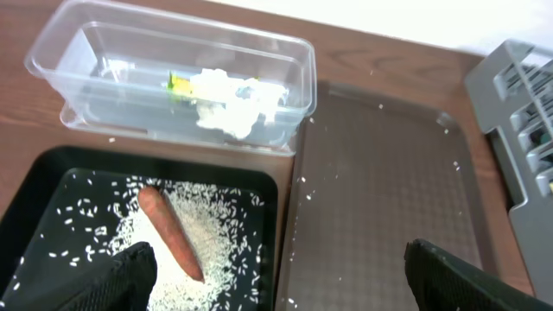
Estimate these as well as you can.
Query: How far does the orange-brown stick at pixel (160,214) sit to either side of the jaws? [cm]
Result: Left 13.1 centimeters.
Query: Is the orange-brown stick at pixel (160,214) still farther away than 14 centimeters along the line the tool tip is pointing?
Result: Yep.
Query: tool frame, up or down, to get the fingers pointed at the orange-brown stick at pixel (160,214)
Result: Down.
